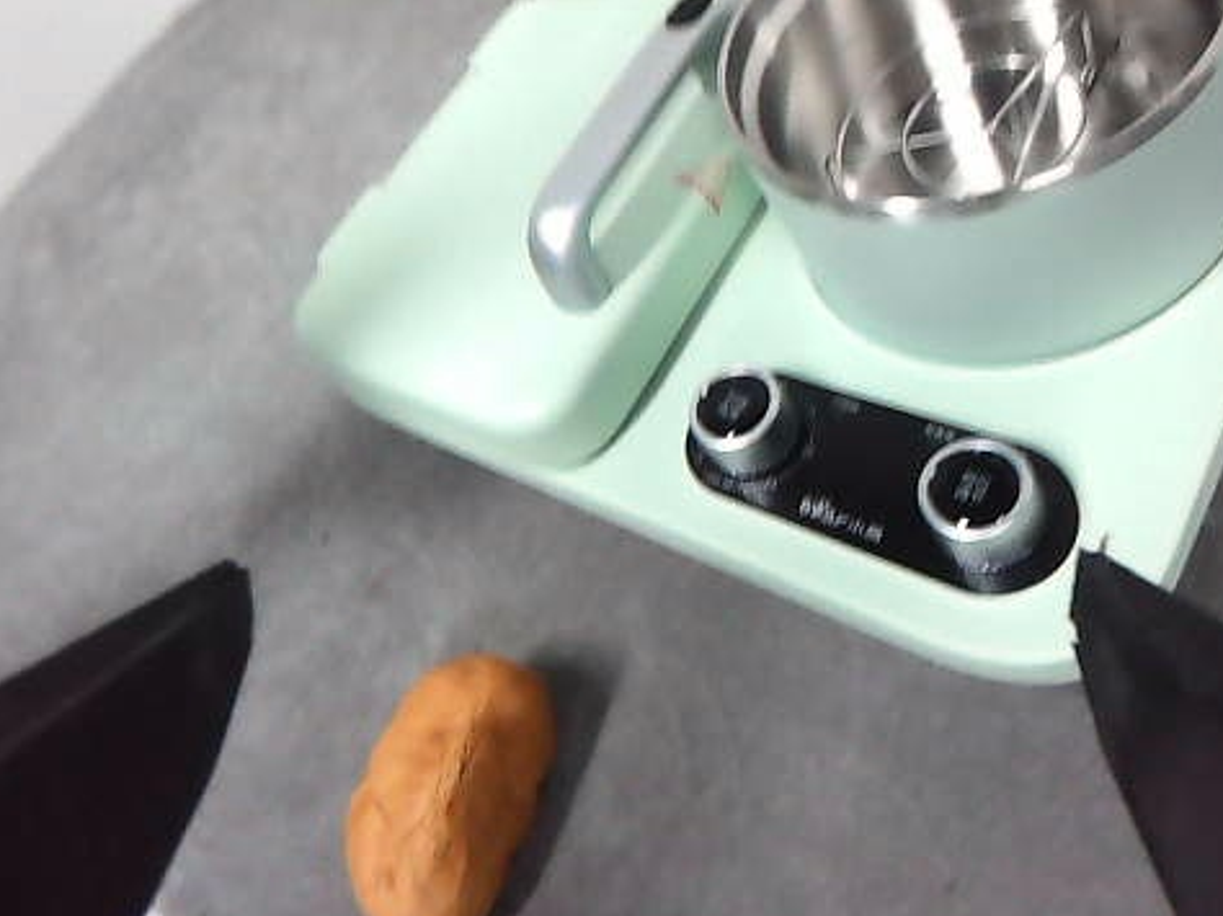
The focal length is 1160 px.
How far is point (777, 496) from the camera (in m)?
0.381
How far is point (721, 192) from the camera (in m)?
0.440
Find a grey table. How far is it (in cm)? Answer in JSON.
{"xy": [127, 450], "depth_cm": 62.4}
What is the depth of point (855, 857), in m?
0.361
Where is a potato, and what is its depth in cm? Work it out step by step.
Pixel: (452, 793)
Edge pixels: (367, 761), (529, 833)
Apparent size = √((529 − 367)² + (833 − 761)²) = 177 px
Actual size ≈ 6.2 cm
Depth = focal length × actual size ÷ apparent size = 1160 × 6.2 ÷ 177 = 40.6 cm
